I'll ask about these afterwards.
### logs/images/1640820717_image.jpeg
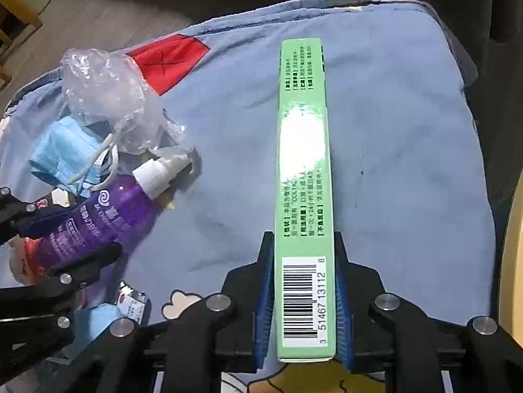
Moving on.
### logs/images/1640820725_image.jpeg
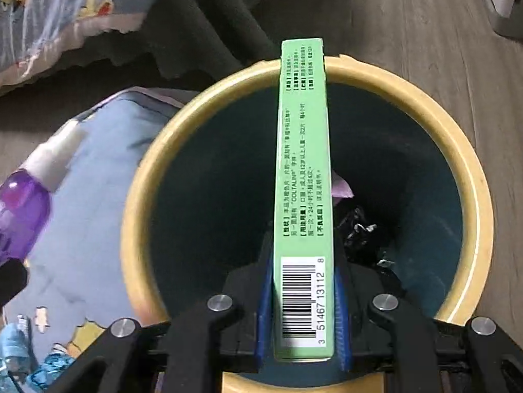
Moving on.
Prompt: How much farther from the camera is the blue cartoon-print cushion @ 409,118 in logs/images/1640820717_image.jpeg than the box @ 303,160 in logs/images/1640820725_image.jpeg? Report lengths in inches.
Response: 2.7 in

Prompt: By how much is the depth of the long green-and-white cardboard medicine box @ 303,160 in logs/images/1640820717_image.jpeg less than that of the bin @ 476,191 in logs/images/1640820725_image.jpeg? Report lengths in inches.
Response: 2.8 in

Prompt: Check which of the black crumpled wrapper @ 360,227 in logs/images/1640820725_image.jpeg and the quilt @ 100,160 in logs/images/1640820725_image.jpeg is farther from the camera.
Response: The black crumpled wrapper

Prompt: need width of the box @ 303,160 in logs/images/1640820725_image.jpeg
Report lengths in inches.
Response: 0.7 in

